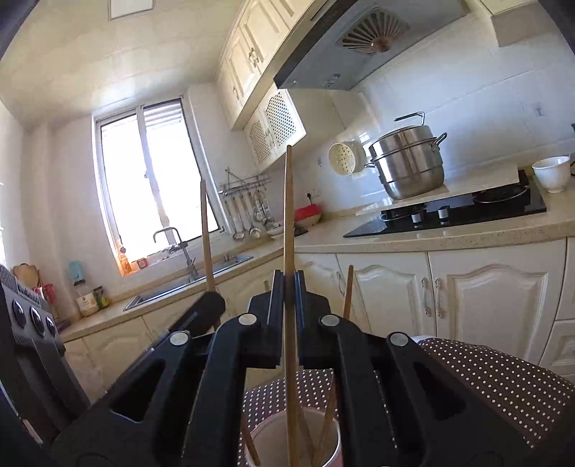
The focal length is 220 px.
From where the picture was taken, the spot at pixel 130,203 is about 1382 mm away.
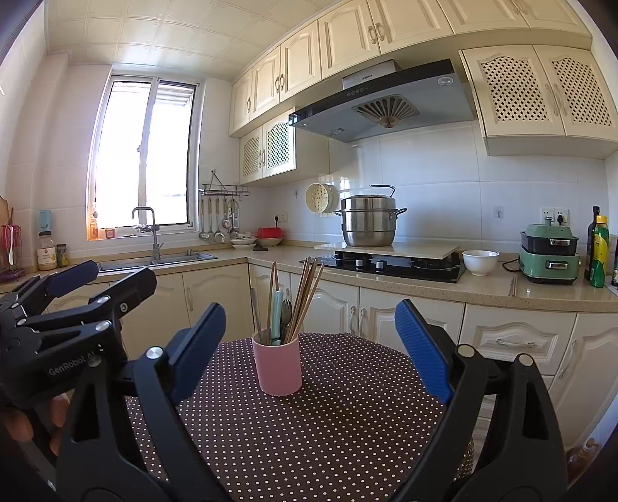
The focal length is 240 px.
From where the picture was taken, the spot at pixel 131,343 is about 896 mm away.
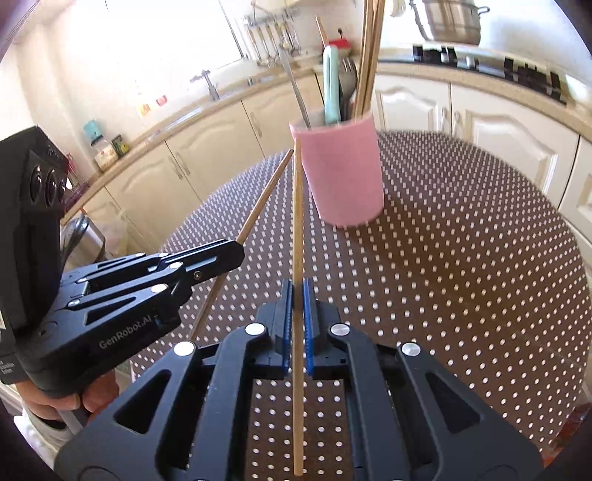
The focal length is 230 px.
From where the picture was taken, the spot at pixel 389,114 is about 748 mm away.
